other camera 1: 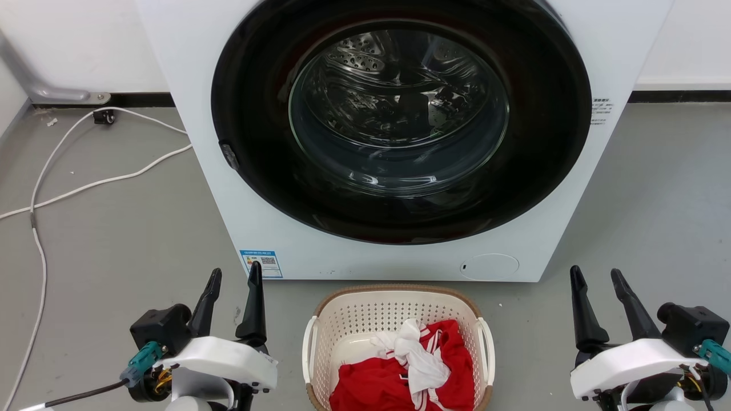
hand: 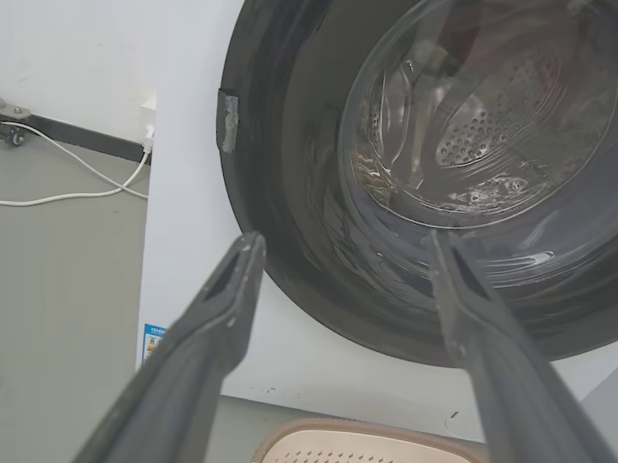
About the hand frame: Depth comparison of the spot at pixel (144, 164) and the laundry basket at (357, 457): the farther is the spot at pixel (144, 164).
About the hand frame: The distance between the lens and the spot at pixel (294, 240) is 41.3 cm.
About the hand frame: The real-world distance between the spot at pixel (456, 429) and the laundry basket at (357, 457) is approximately 20.6 cm.
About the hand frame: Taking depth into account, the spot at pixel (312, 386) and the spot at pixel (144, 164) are 77.5 cm apart.
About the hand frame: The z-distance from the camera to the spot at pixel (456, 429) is 63.0 cm.
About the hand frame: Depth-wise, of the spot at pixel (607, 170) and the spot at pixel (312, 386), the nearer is the spot at pixel (607, 170).
